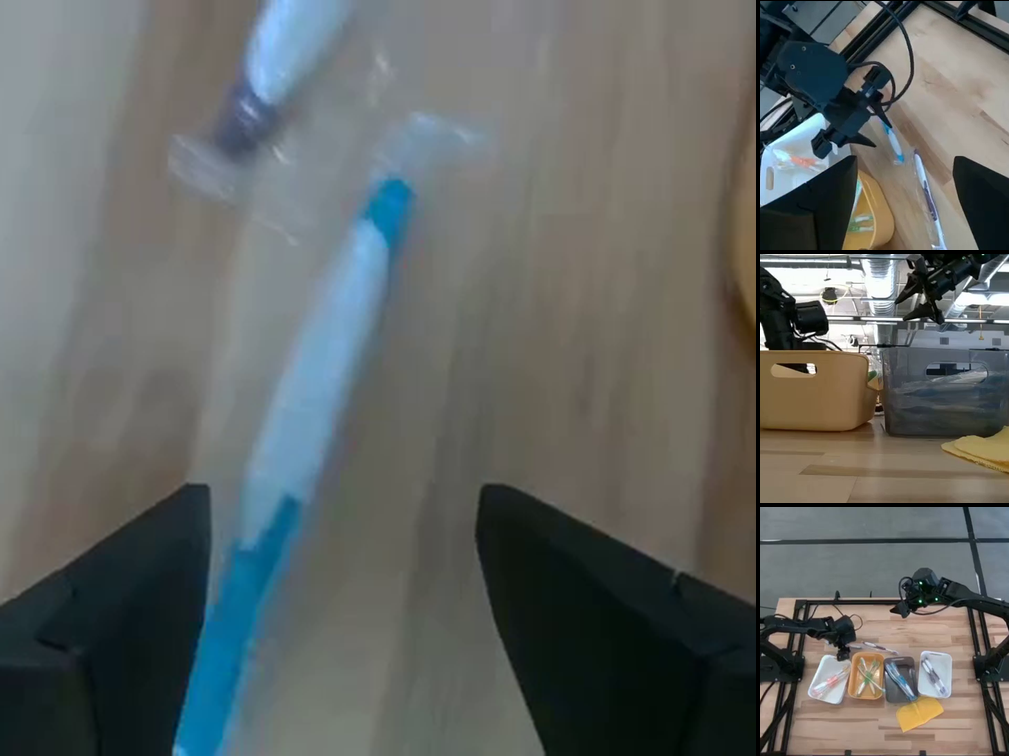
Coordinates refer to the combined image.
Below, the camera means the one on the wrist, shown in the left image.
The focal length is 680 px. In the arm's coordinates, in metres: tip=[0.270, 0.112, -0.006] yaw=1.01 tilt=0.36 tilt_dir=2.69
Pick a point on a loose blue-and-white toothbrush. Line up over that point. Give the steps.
Loose blue-and-white toothbrush: at (294, 454)
Where the gripper would land: (354, 494)
Offset right in the image ≈ -0.011 m
Offset up in the image ≈ 0.008 m
Image right, in the arm's axes = (cos(yaw), sin(yaw)) = (cos(1.01), sin(1.01)) = (0.532, 0.847)
Image up, in the arm's axes = (-sin(yaw), cos(yaw)) = (-0.847, 0.532)
Move = offset right × image right + offset up × image up = -0.011 × (0.532, 0.847) + 0.008 × (-0.847, 0.532) = (-0.013, -0.005) m
Goal = tip + move = (0.270, 0.112) + (-0.013, -0.005) = (0.257, 0.107) m
Distance to move = √((-0.013)² + (-0.005)²) = 0.014 m
Lined up before moving (within 0.02 m)? 0.014 < 0.02, so yes
